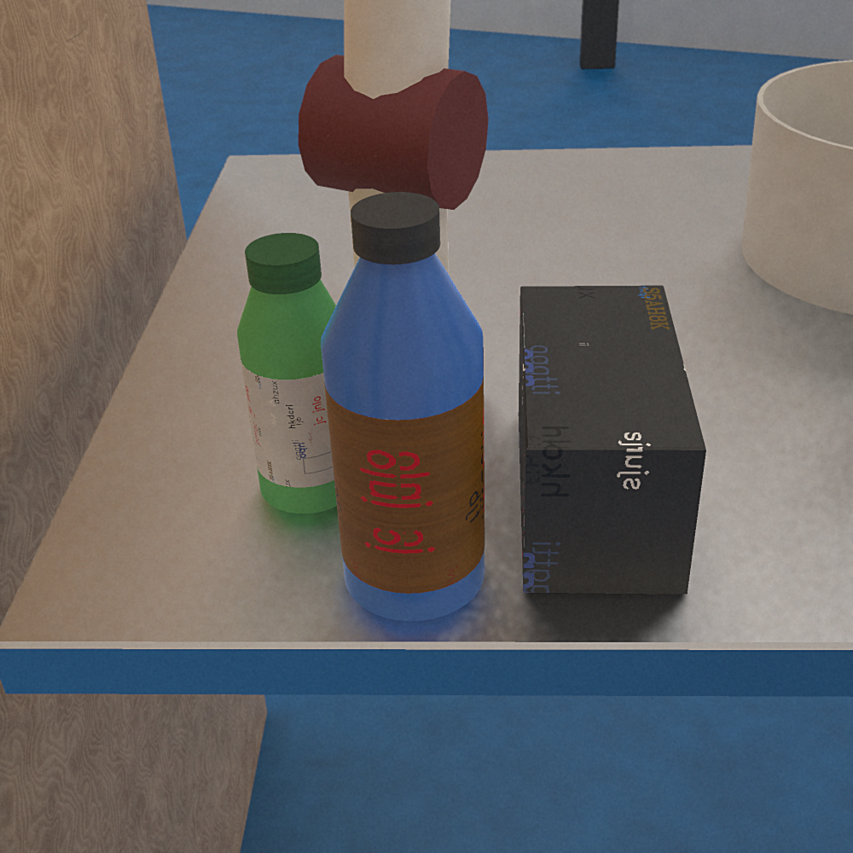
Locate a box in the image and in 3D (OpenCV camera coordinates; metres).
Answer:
(606, 443), at (0.067, 0.006, 0.416)

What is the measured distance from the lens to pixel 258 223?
765 mm

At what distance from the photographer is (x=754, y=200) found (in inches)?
26.25

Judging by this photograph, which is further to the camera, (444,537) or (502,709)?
(502,709)

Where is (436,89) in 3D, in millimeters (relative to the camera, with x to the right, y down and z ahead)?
(4, -138, 460)

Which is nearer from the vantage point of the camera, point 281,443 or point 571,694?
point 571,694

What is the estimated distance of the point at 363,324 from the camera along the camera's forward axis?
38.2 centimetres

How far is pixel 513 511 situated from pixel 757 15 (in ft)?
9.87

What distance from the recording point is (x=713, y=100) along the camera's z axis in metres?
2.87

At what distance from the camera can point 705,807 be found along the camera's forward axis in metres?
1.13

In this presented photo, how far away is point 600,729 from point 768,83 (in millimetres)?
761

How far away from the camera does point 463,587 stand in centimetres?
44.6

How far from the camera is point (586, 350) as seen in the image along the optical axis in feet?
1.54

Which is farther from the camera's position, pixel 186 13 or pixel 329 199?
pixel 186 13

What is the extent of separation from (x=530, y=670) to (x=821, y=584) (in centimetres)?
12.4

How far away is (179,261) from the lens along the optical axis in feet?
2.36

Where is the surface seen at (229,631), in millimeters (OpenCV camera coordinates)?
(-78, 81, 445)

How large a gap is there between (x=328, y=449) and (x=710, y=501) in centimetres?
17.2
